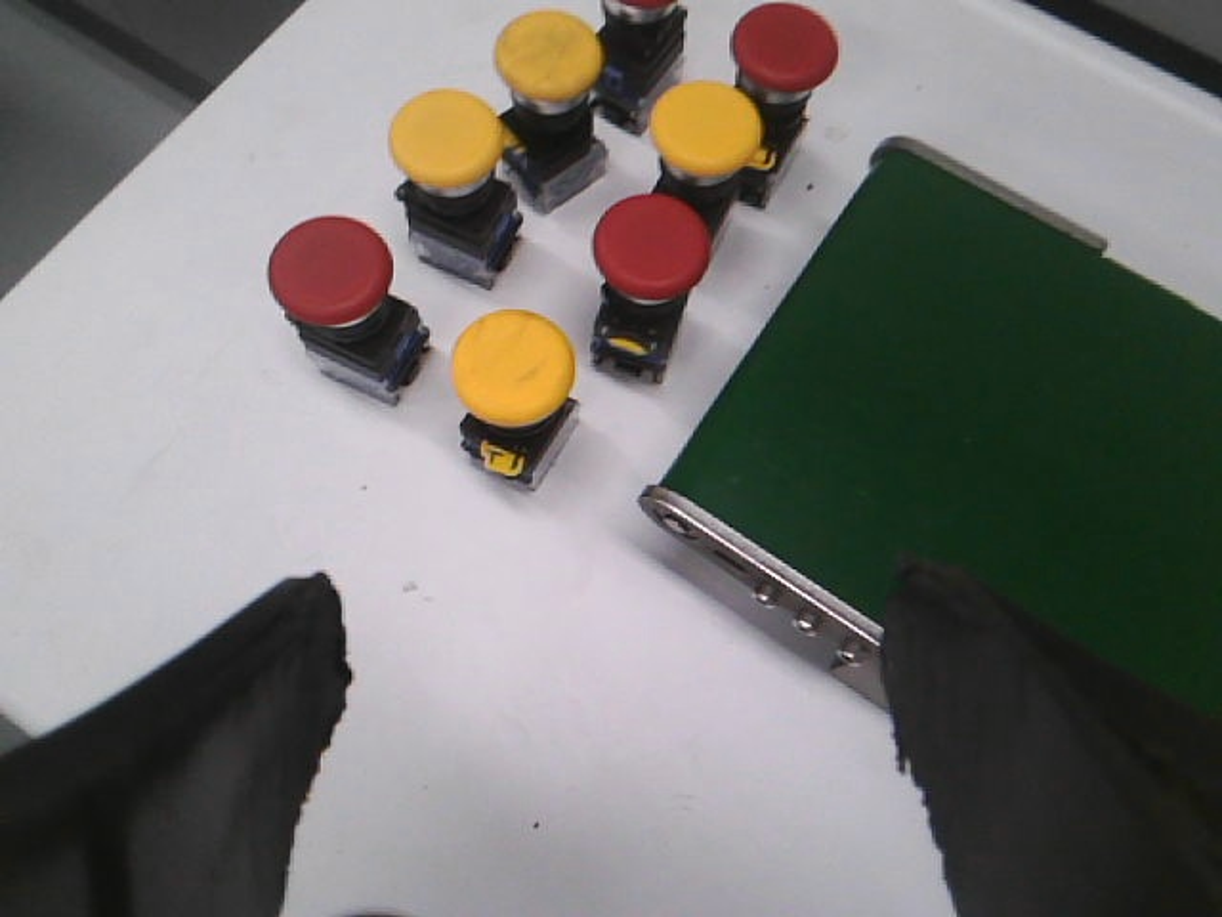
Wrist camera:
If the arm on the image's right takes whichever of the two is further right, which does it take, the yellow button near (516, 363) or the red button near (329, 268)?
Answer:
the yellow button
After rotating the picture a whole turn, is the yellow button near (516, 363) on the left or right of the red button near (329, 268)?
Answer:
right
